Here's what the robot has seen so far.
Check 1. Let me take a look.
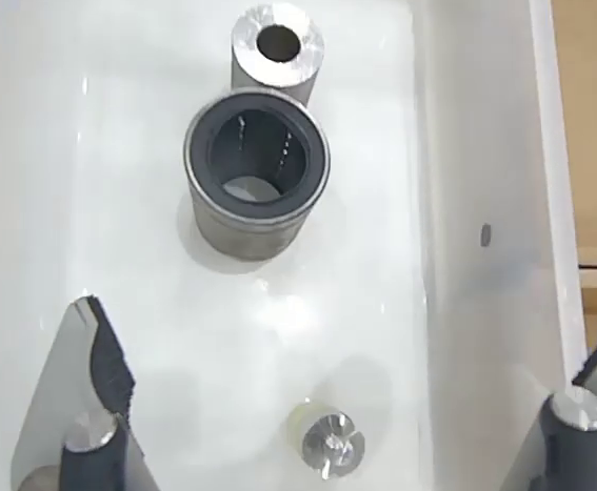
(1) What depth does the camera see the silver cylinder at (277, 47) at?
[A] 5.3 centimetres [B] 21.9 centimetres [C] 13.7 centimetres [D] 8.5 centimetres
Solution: B
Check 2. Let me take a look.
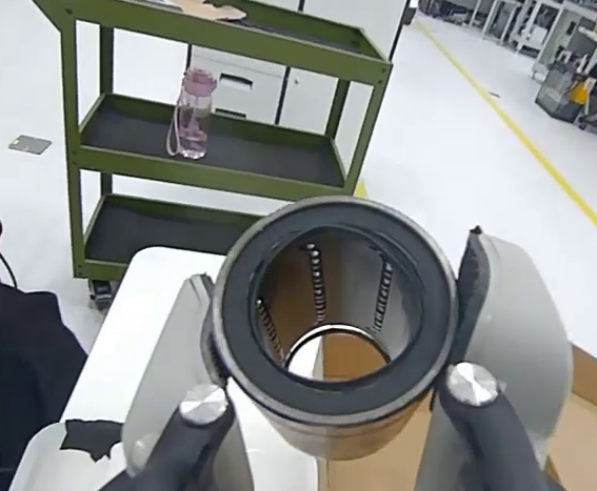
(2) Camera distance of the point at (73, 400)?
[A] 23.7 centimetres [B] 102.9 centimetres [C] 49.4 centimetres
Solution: C
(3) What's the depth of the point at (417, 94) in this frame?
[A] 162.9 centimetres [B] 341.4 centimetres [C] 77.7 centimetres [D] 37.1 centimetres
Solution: B
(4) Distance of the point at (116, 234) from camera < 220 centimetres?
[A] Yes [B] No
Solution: A
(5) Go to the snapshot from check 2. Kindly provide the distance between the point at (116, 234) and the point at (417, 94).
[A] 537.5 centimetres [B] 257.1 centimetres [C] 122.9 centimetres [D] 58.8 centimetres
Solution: B
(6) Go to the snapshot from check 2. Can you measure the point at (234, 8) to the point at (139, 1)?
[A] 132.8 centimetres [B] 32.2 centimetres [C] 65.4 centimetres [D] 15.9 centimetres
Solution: B
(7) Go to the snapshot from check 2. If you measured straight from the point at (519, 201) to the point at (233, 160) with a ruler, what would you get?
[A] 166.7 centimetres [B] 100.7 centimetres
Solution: A
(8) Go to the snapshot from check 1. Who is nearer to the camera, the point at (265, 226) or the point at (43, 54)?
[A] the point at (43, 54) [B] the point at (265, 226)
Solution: B
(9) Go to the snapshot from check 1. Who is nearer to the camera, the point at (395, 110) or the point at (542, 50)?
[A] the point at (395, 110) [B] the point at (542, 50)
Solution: B
